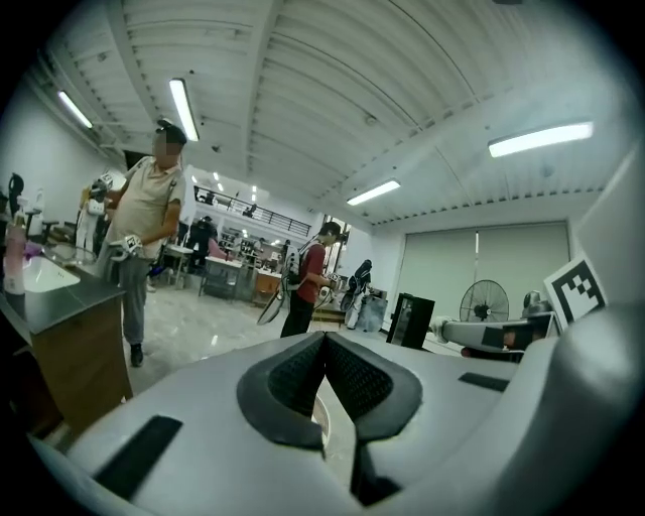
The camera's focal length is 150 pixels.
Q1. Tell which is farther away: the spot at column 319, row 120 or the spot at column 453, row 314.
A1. The spot at column 453, row 314

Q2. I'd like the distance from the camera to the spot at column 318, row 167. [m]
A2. Around 2.49 meters

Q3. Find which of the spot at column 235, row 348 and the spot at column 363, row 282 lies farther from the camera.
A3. The spot at column 363, row 282

